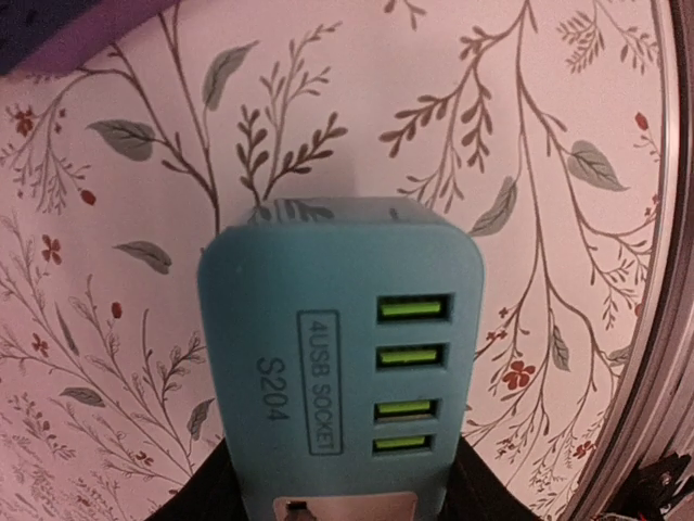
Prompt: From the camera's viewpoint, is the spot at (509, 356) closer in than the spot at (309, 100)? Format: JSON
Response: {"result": false}

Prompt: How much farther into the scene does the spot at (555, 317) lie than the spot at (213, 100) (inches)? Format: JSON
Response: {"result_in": 1.0}

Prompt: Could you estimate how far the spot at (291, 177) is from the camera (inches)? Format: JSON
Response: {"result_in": 4.7}

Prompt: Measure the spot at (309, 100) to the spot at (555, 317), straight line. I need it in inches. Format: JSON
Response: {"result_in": 5.0}

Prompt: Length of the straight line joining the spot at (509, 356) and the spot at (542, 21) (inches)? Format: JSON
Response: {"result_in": 5.2}

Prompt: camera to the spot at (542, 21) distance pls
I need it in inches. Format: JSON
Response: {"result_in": 3.9}

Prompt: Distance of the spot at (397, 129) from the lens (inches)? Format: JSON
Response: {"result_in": 4.5}

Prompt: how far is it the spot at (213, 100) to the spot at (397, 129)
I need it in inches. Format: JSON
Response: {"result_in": 2.4}

